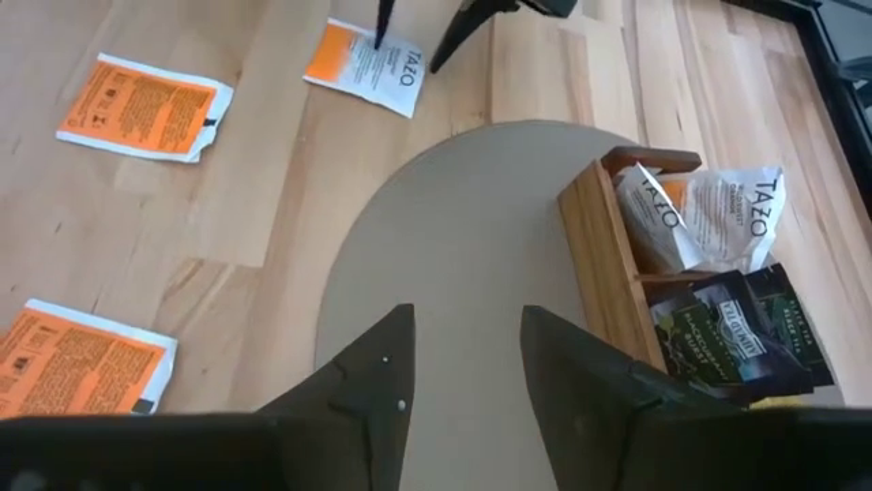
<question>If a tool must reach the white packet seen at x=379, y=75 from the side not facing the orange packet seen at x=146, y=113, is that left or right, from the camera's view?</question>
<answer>right</answer>
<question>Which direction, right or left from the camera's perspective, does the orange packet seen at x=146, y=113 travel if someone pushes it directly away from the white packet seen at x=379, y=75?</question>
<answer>left</answer>
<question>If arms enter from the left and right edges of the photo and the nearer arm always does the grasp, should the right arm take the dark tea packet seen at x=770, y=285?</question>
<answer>yes</answer>
